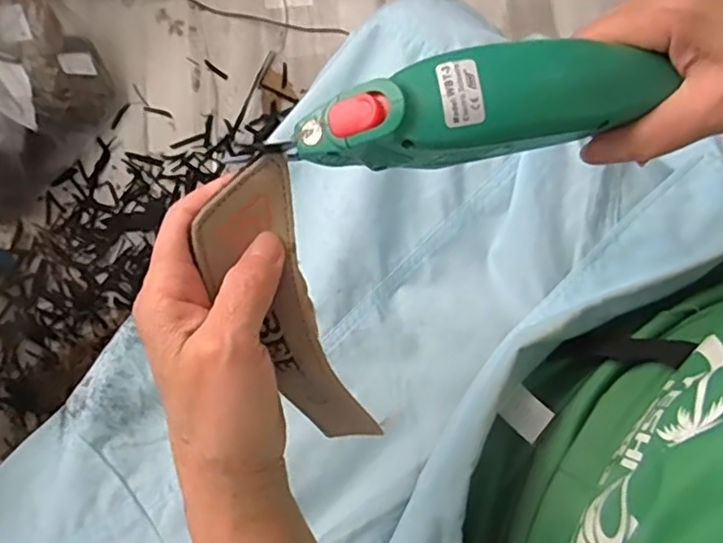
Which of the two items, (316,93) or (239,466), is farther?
(316,93)

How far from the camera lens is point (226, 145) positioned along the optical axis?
988 mm

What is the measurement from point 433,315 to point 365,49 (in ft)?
0.695

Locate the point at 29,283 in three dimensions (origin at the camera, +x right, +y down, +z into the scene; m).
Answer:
(-0.507, 0.018, 0.942)

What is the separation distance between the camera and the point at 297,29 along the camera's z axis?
104.3 cm

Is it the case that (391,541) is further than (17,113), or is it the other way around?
(17,113)

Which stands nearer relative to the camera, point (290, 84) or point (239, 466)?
point (239, 466)

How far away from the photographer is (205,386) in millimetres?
226

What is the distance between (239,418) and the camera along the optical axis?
0.227 metres

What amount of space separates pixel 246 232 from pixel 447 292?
0.221 meters

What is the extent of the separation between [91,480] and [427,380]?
228 millimetres

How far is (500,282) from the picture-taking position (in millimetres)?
447

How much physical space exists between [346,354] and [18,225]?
769 millimetres

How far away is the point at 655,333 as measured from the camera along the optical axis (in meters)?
0.385

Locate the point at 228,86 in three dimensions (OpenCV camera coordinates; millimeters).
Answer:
(-217, -302, 1008)

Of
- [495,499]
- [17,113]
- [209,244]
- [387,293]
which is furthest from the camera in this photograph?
[17,113]

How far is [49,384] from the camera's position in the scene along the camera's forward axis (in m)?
0.899

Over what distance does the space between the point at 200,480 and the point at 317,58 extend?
91.6cm

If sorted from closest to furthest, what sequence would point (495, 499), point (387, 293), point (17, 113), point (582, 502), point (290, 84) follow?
point (582, 502) → point (495, 499) → point (387, 293) → point (17, 113) → point (290, 84)

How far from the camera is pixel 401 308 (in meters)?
0.443

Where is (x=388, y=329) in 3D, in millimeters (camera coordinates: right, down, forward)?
(19, 41, 436)

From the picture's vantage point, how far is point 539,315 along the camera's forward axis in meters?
0.415

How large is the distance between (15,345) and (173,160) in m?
0.365
